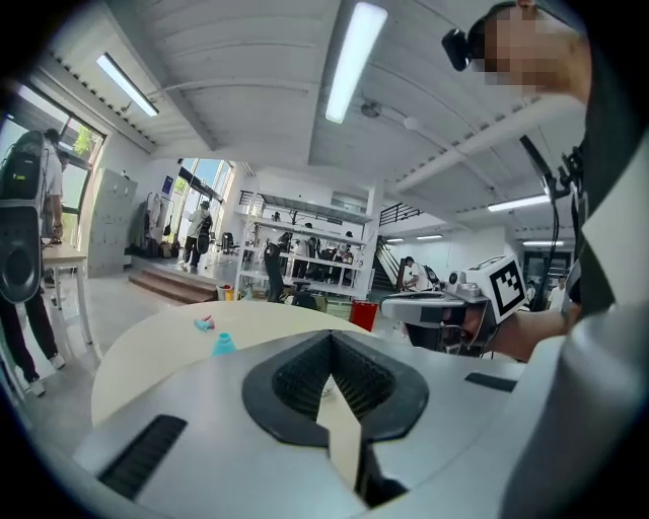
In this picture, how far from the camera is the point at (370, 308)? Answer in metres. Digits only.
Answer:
2.16
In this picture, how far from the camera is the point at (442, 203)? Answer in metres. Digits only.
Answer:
3.05
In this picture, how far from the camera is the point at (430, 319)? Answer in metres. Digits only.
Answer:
0.14
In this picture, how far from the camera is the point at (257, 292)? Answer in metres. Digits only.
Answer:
2.35
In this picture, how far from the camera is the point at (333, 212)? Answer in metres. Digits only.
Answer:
2.49
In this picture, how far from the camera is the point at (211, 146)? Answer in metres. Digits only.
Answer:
2.10
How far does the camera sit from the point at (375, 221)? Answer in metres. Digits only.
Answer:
2.76
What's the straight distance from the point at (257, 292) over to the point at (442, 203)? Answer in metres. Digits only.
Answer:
4.40
